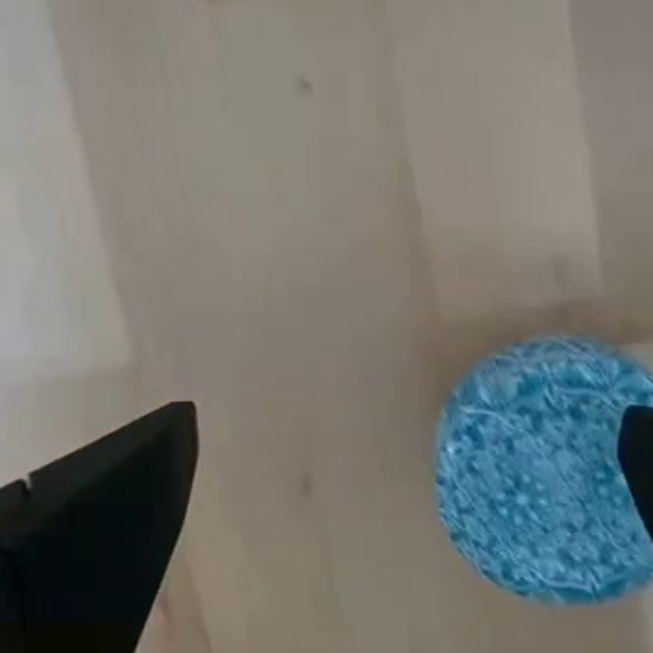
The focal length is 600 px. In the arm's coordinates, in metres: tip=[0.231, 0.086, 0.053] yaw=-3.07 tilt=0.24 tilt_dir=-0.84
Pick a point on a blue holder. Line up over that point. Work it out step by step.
Blue holder: at (557, 468)
Where the gripper would land: (430, 357)
Gap right in the image: about 0.030 m
Gap up in the image: about -0.016 m
Image right, in the arm's axes = (cos(yaw), sin(yaw)) = (cos(-3.07), sin(-3.07)) = (-0.997, -0.072)
Image up, in the arm's axes = (-sin(yaw), cos(yaw)) = (0.072, -0.997)
Move = gap right * image right + gap up * image up = 0.030 * (-0.997, -0.072) + (-0.016) * (0.072, -0.997) = (-0.031, 0.014) m
New position = tip + move = (0.231, 0.086) + (-0.031, 0.014) = (0.200, 0.100) m
Length of the move = sqrt((-0.031)^2 + 0.014^2) = 0.034 m
Already lined up (within 0.02 m)? 0.034 >= 0.02, so no
